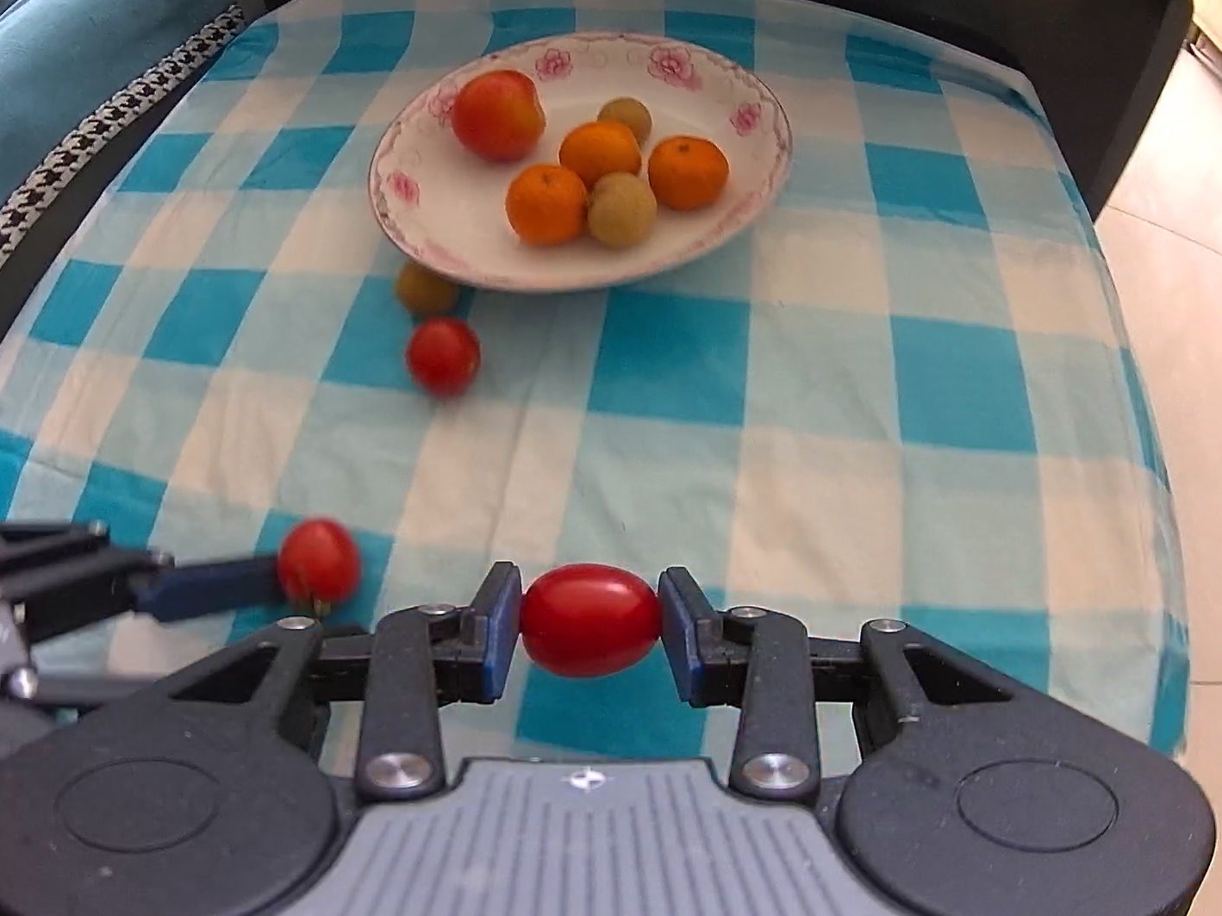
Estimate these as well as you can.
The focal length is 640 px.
Q1. Which of the tan fruit near (620,200) or the small red tomato near (591,620) could the wrist camera touch with a shorter straight move?
A1. the small red tomato

Q2. In the camera image, which one lacks the other on its left side: the oval red tomato near (319,554) or the tan fruit near (620,200)?
A2. the oval red tomato

Q3. Which way should the camera pan to bring the blue-checked cloth near (888,402) to the middle of the frame: right or left?
A3. right

Q4. Between the oval red tomato near (319,554) and the tan fruit near (620,200), which has the smaller pixel column number, counting from the image's left edge: the tan fruit near (620,200) or the oval red tomato near (319,554)?
A4. the oval red tomato

Q5. Relative to the blue-checked cloth near (888,402), is the camera's pointing error a rightward one?
A5. no

